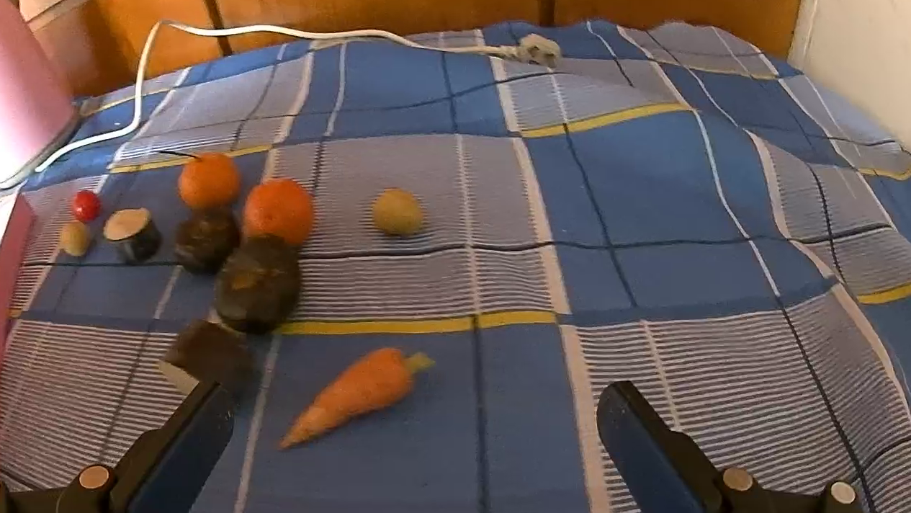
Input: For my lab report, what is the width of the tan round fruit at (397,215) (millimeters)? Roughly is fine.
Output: The tan round fruit at (397,215) measures 26mm across.
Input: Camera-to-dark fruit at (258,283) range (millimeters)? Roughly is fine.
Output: Seen from the camera, the dark fruit at (258,283) lies at a depth of 189mm.
